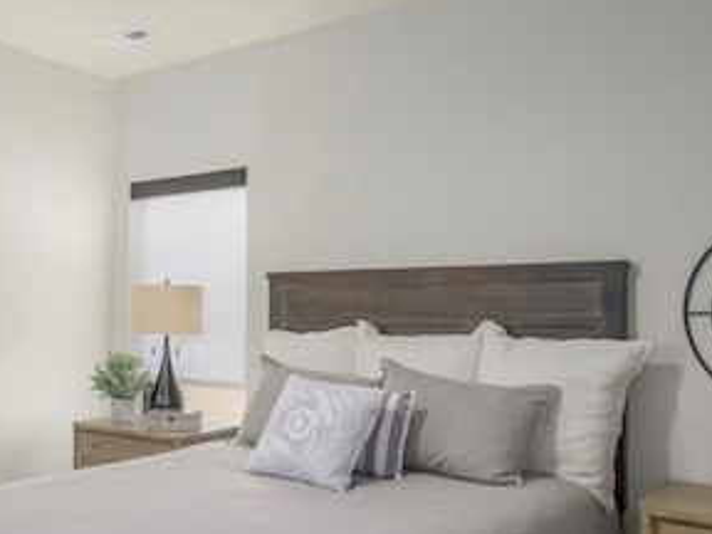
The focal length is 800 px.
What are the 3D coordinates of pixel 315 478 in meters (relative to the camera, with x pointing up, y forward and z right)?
(-0.65, 2.43, -0.13)

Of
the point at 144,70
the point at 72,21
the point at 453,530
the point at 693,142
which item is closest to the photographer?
the point at 453,530

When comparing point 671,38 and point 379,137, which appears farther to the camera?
point 379,137

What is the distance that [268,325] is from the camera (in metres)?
3.88

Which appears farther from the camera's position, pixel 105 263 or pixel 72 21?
pixel 105 263

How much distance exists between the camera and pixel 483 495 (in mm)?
2375

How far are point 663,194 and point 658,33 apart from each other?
58 cm

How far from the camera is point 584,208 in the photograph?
3174 millimetres

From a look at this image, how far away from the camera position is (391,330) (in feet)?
11.3

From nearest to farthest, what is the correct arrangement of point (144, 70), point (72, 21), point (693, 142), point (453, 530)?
point (453, 530) → point (693, 142) → point (72, 21) → point (144, 70)

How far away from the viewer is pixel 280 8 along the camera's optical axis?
11.7ft

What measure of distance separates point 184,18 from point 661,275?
2.27 metres

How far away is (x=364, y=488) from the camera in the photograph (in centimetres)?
243

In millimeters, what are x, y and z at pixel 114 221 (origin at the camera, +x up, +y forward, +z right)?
(263, 4502, -1395)

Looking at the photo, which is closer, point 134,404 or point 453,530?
point 453,530

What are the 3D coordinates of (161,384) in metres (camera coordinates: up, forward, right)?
(-0.59, 3.91, -0.98)

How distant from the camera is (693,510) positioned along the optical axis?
8.06 feet

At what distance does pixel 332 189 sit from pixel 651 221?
4.48 ft

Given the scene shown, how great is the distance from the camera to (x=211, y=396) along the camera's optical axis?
4162mm

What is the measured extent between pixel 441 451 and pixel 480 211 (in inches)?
44.8

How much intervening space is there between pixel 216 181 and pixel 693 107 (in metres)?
2.18

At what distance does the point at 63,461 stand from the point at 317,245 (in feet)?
6.16

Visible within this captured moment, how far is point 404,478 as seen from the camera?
102 inches
